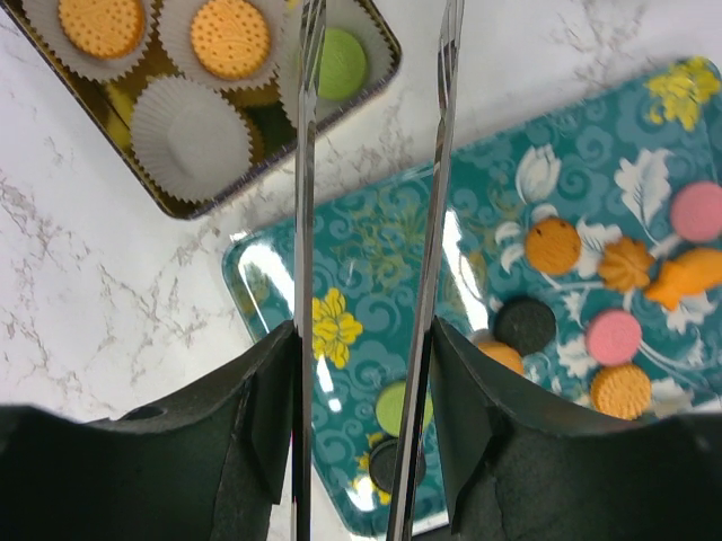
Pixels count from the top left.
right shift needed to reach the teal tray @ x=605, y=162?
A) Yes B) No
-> A) Yes
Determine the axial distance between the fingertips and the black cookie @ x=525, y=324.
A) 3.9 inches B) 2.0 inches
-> A) 3.9 inches
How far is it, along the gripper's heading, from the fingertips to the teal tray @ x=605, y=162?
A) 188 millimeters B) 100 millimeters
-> A) 188 millimeters
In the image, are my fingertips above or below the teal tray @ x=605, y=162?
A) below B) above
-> A) below
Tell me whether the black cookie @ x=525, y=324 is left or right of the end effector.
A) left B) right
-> B) right
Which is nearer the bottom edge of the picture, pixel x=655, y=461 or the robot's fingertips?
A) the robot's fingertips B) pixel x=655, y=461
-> B) pixel x=655, y=461
